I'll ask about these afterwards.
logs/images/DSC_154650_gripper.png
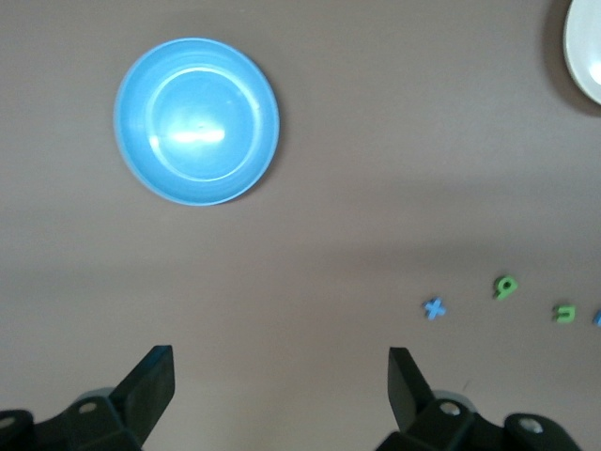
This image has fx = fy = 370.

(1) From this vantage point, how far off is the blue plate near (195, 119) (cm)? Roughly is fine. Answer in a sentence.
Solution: Along the camera's viewing axis, the blue plate near (195, 119) is 46 centimetres out.
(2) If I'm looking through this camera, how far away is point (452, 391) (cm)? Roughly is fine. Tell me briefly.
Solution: Looking through the camera, point (452, 391) is about 54 centimetres away.
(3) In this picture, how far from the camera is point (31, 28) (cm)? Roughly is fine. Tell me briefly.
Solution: Point (31, 28) lies at roughly 45 centimetres from the camera.
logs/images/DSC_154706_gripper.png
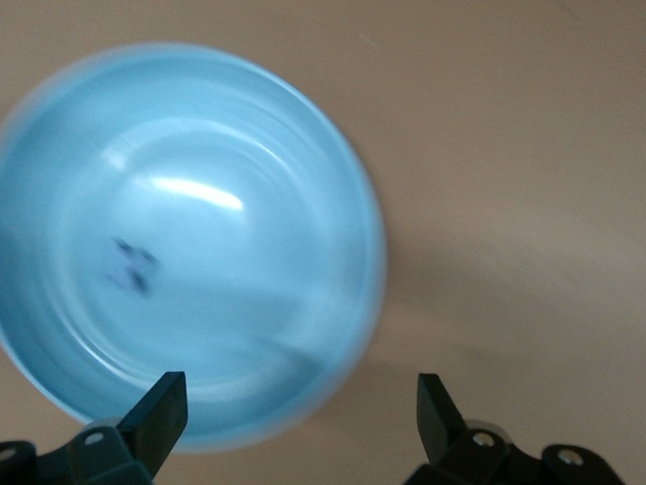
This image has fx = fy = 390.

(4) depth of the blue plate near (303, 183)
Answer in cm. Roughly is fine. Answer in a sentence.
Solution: From the lens, the blue plate near (303, 183) is about 21 centimetres away.
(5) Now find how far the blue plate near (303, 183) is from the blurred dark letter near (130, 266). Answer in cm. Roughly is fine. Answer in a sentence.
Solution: The blurred dark letter near (130, 266) and the blue plate near (303, 183) sit about 10 centimetres from each other.
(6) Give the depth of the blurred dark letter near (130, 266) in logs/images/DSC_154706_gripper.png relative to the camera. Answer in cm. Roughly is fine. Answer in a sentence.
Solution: The camera depth at the blurred dark letter near (130, 266) in logs/images/DSC_154706_gripper.png is 21 centimetres.
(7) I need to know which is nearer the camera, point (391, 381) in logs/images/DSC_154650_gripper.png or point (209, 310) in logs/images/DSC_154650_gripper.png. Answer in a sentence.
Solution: Comparing point (391, 381) in logs/images/DSC_154650_gripper.png and point (209, 310) in logs/images/DSC_154650_gripper.png, the smaller distance from the camera belongs to point (391, 381) in logs/images/DSC_154650_gripper.png.
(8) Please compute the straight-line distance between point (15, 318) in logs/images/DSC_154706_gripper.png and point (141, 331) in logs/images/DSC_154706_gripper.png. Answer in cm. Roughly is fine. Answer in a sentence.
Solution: Measured point to point, point (15, 318) in logs/images/DSC_154706_gripper.png and point (141, 331) in logs/images/DSC_154706_gripper.png are 6 centimetres apart.
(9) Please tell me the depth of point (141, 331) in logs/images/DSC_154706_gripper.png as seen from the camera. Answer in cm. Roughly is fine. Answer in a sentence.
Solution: The z-distance from the camera to point (141, 331) in logs/images/DSC_154706_gripper.png is 22 centimetres.
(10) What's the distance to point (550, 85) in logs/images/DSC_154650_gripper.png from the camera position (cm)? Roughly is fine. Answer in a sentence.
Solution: Along the camera's viewing axis, point (550, 85) in logs/images/DSC_154650_gripper.png is 46 centimetres out.
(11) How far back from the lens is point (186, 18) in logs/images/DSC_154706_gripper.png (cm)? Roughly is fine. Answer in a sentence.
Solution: Relative to the camera, point (186, 18) in logs/images/DSC_154706_gripper.png sits at a depth of 21 centimetres.
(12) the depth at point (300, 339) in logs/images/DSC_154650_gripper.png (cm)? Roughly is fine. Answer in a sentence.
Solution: Point (300, 339) in logs/images/DSC_154650_gripper.png has a depth from the camera of 52 centimetres.
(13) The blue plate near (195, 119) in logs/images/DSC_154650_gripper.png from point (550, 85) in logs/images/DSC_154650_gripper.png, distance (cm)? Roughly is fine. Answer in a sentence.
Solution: The segment joining the blue plate near (195, 119) in logs/images/DSC_154650_gripper.png and point (550, 85) in logs/images/DSC_154650_gripper.png has a length of 46 centimetres.
